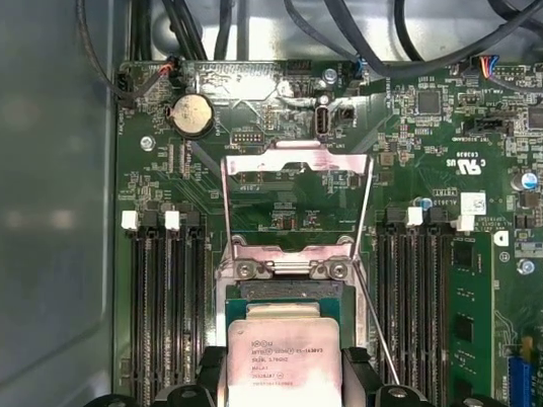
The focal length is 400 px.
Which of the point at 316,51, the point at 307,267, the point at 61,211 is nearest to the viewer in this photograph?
the point at 61,211

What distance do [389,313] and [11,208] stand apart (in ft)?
0.56

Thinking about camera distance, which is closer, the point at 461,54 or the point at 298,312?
the point at 298,312

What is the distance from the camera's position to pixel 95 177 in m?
0.19

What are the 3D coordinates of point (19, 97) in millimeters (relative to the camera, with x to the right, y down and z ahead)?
(-81, -34, 127)

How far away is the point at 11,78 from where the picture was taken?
0.402 ft

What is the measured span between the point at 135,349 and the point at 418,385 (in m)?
0.14

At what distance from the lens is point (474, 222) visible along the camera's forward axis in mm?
209

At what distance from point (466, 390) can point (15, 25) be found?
0.23 metres

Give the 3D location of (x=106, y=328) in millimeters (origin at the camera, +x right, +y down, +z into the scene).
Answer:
(-82, 62, 197)

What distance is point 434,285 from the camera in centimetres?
20.2

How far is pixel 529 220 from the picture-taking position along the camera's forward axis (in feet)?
0.68

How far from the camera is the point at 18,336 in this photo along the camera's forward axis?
128 mm

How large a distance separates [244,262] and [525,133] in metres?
0.16

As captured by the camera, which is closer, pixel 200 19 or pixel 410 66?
pixel 410 66

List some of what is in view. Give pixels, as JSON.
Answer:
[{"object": "cpu cover", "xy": [295, 162]}]

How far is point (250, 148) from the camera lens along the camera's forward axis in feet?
0.68

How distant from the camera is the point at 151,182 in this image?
0.21 meters
